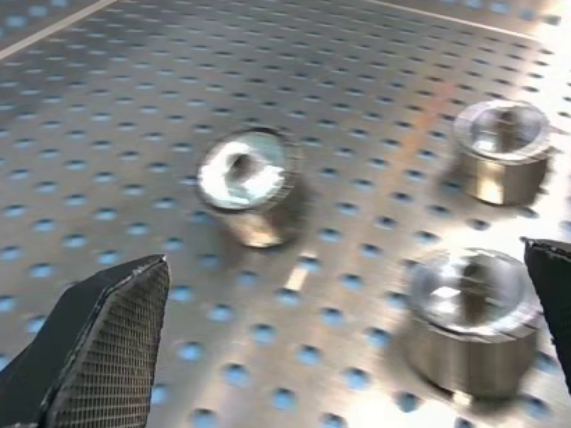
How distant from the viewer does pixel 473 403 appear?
0.195 meters

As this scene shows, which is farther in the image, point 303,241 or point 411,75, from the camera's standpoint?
point 411,75

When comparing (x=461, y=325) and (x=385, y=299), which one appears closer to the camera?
(x=461, y=325)

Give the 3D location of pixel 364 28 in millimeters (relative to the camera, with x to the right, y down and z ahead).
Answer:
(58, -136, 393)

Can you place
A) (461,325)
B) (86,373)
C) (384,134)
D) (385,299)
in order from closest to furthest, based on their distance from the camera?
(86,373), (461,325), (385,299), (384,134)

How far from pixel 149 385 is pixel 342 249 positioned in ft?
0.523

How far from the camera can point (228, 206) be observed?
0.741ft

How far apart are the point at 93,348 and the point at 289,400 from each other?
5.55 inches

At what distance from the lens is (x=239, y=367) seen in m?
0.209

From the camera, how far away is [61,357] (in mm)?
68

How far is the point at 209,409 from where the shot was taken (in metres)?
0.198

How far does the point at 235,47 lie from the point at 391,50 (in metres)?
0.108

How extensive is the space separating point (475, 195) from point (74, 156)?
0.208 m

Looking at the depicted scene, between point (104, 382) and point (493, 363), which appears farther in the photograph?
point (493, 363)

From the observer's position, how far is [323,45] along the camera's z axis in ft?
1.246

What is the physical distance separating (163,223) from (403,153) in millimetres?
131

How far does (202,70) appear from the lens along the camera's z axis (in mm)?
355

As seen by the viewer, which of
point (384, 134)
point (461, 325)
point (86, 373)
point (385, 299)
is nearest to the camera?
point (86, 373)

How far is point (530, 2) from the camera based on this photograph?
1.203ft

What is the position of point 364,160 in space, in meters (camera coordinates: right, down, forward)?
(0.042, -0.029, 0.290)

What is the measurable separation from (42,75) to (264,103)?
0.469 feet

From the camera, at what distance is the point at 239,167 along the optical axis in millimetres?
235

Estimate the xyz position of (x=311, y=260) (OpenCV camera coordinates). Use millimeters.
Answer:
(12, 20, 243)
